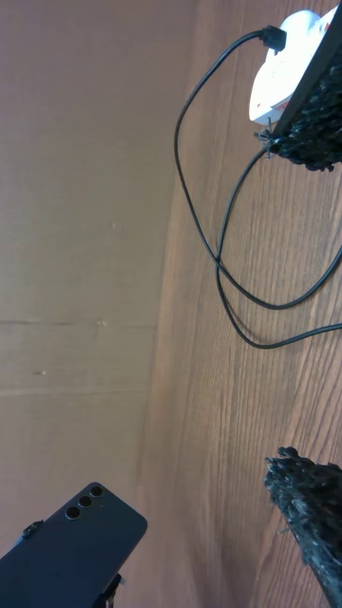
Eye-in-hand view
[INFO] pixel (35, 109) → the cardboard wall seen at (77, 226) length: 0.19 meters
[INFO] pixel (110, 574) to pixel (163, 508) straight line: 0.39 meters
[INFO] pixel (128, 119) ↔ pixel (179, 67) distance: 0.14 meters
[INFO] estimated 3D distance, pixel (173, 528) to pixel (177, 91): 0.81 meters
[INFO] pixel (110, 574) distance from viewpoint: 0.25 meters
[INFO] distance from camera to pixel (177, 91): 0.58 meters
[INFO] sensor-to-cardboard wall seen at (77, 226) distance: 0.56 meters
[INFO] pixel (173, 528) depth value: 0.55 meters
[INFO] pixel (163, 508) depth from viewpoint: 0.59 meters
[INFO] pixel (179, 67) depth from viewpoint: 0.57 meters
